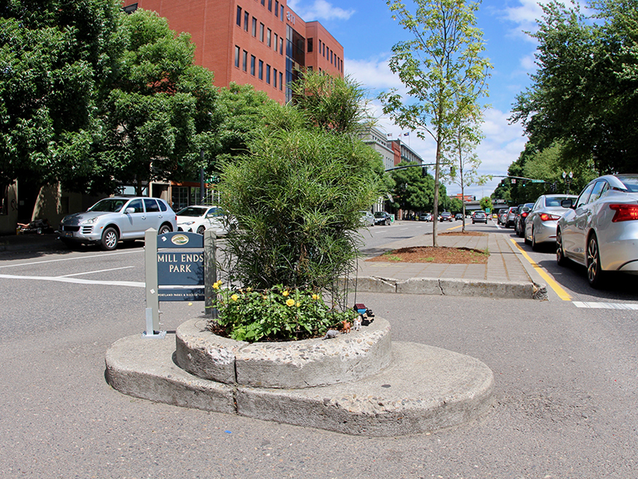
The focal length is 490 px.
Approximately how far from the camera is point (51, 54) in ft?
44.0

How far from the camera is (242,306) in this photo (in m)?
3.64

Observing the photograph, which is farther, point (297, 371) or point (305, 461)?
point (297, 371)

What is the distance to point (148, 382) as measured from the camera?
345cm

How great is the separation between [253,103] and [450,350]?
3074 cm

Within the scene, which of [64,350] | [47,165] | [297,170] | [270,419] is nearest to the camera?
[270,419]

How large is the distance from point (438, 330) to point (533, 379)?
59.4 inches

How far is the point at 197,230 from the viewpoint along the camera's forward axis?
2033cm

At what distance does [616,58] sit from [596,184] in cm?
1357

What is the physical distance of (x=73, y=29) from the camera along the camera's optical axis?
14006mm

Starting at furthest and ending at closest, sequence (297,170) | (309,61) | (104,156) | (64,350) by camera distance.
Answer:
(309,61) → (104,156) → (64,350) → (297,170)

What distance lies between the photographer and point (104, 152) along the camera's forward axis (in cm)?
1951

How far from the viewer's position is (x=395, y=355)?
153 inches

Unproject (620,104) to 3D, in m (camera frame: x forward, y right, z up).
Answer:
(20.08, 12.29, 5.48)

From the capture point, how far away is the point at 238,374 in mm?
3203

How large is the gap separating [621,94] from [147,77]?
64.3 feet

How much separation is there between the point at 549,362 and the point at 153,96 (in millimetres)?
20192

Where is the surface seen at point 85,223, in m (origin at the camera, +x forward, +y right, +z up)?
(15.78, -7.43, 0.49)

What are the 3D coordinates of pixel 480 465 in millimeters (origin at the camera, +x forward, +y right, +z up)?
(2526, 828, -1159)

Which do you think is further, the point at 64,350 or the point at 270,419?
the point at 64,350

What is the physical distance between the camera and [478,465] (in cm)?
253

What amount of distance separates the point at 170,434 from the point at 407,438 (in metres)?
1.39
